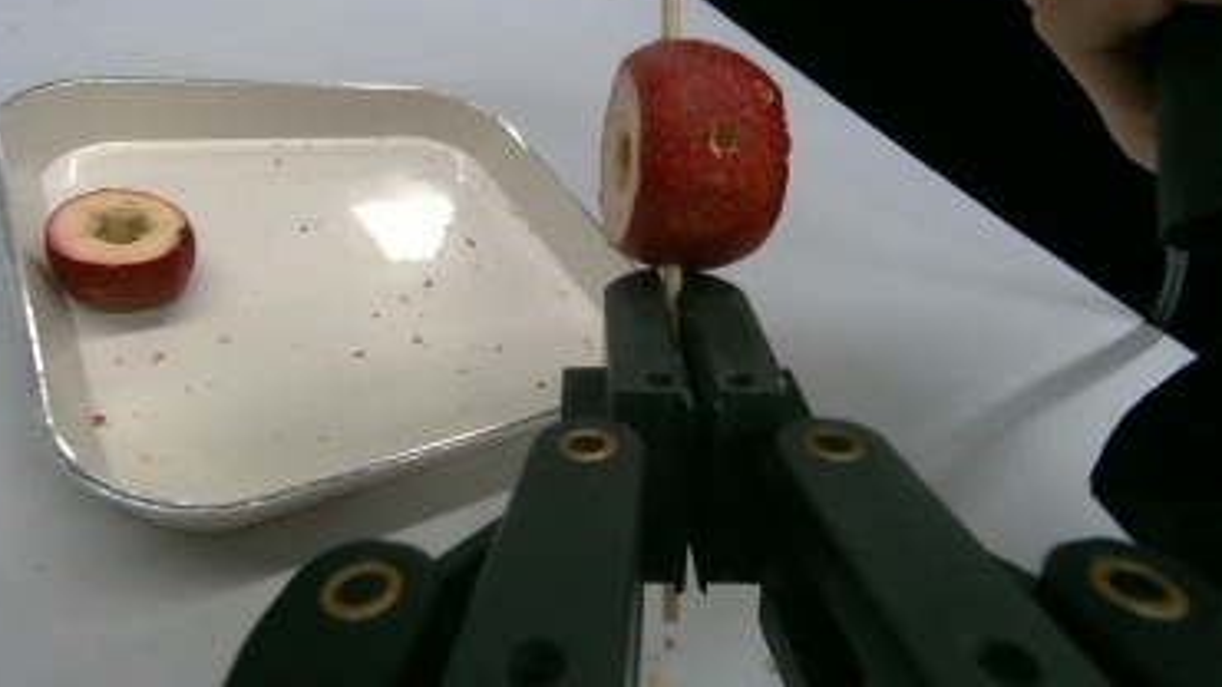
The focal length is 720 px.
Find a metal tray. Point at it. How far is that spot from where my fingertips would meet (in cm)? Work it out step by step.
Where the fingertips would meet: pixel (656, 338), depth: about 11.4 cm
Metal tray: pixel (44, 341), depth: about 13.8 cm
Forward = object depth - fingertip depth = 13.8 - 11.4 = 2.4 cm
Right of the fingertips: about -11.7 cm
Down from the fingertips: about 0.2 cm
Distance = sqrt(forward^2 + right^2 + down^2) = sqrt(2.4^2 + (-11.7)^2 + 0.2^2) = 11.9 cm
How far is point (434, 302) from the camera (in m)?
0.203
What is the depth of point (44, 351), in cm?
13.6
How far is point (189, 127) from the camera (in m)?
0.220
